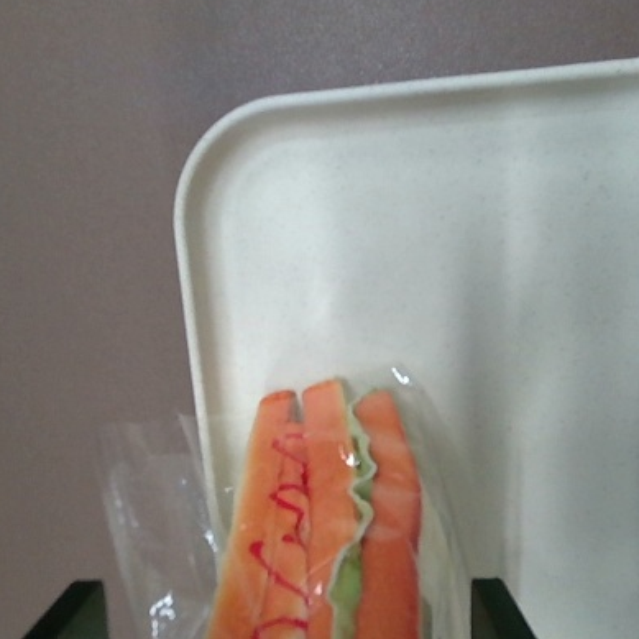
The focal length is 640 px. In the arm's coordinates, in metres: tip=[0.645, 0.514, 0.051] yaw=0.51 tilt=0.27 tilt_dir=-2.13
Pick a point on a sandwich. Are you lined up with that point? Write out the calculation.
Sandwich: at (319, 582)
Going straight down, the gripper lands at: (294, 586)
Gap right in the picture ≈ 0.010 m
Gap up in the picture ≈ 0.012 m
Picture right, in the arm's axes = (cos(yaw), sin(yaw)) = (cos(0.51), sin(0.51)) = (0.873, 0.488)
Picture up, in the arm's axes = (-sin(yaw), cos(yaw)) = (-0.488, 0.873)
Move = gap right × picture right + gap up × picture up = 0.010 × (0.873, 0.488) + 0.012 × (-0.488, 0.873) = (0.003, 0.015) m
New position = tip + move = (0.645, 0.514) + (0.003, 0.015) = (0.648, 0.529) m
Length of the move = √(0.003² + 0.015²) = 0.015 m
Lined up (within 0.02 m)? 0.015 < 0.02, so yes
